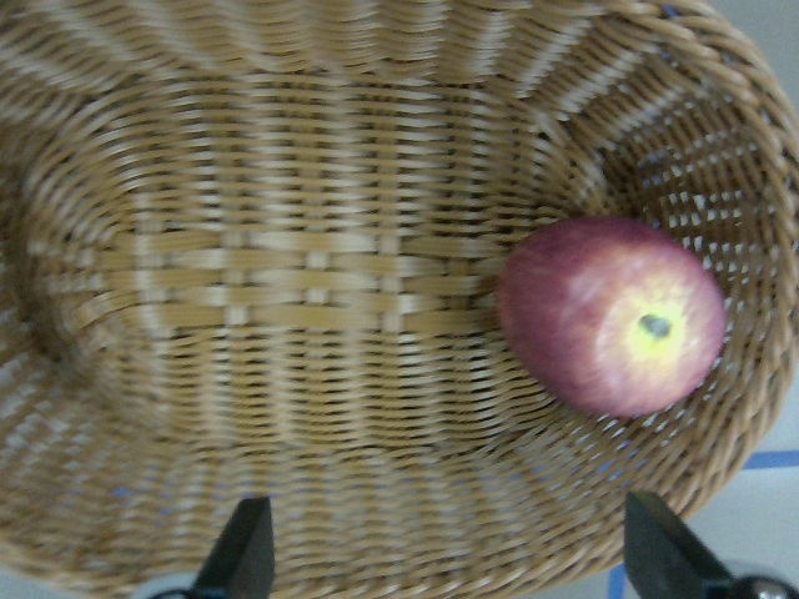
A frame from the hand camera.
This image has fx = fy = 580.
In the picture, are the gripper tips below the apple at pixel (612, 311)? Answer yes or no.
yes
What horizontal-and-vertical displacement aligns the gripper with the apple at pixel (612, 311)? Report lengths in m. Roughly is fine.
right 0.06, then up 0.05
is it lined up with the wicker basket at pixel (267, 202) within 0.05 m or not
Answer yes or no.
no
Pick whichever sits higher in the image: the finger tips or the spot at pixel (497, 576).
the finger tips
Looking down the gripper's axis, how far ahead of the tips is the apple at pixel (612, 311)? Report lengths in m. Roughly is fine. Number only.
0.05
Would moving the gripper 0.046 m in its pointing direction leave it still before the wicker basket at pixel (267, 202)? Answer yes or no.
yes
